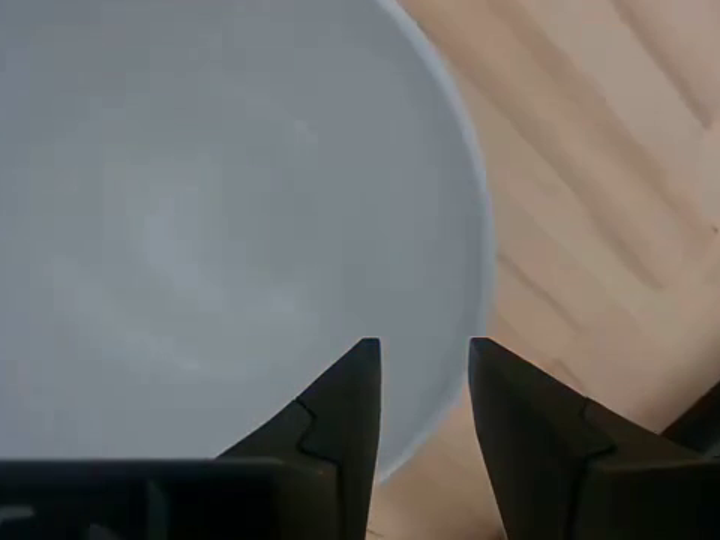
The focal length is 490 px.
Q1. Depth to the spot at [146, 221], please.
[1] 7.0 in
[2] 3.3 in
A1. [1]

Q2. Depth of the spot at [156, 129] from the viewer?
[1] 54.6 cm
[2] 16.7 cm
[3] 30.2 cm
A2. [2]

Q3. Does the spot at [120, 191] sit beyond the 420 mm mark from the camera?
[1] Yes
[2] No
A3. [2]

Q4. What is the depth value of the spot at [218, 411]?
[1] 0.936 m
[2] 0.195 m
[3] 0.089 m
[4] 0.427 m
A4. [2]

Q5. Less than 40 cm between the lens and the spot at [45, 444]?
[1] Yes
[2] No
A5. [1]

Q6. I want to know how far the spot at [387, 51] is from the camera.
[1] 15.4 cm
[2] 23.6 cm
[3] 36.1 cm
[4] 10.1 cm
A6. [1]

